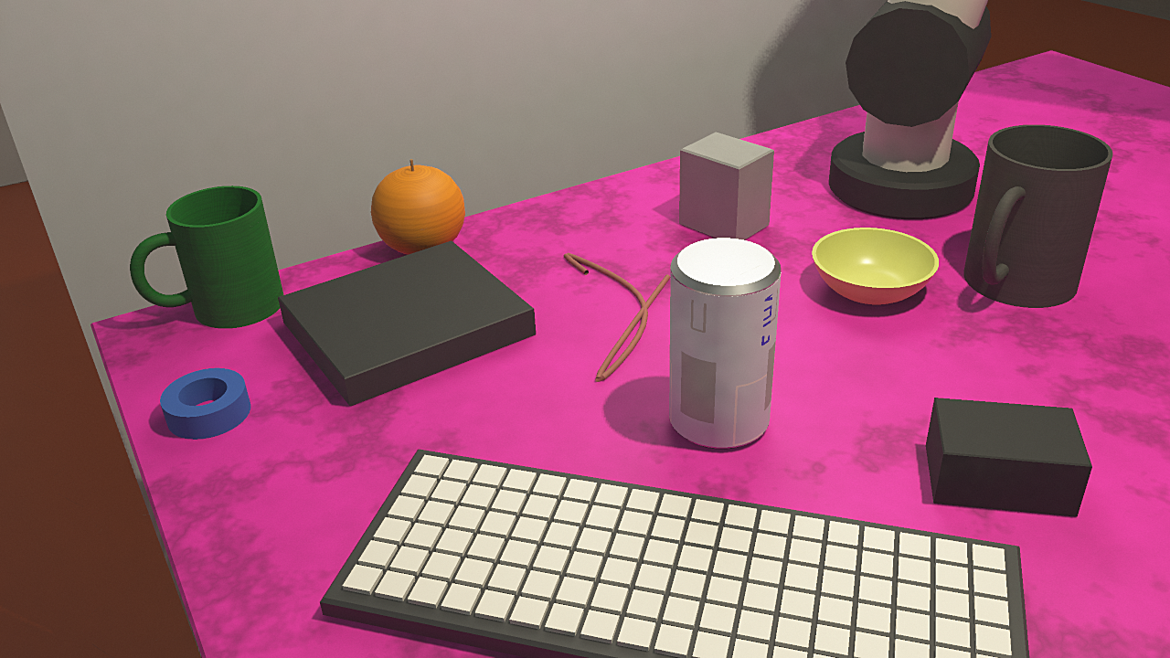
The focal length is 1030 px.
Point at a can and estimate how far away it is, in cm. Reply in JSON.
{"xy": [722, 341], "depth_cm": 61.2}
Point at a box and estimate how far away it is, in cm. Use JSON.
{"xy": [1006, 457], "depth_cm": 58.7}
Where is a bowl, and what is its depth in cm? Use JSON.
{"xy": [874, 264], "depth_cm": 83.8}
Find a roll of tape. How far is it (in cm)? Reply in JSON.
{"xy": [209, 414], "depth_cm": 68.3}
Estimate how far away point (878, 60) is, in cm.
86.0
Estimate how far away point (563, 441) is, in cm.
67.5
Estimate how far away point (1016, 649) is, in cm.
50.7
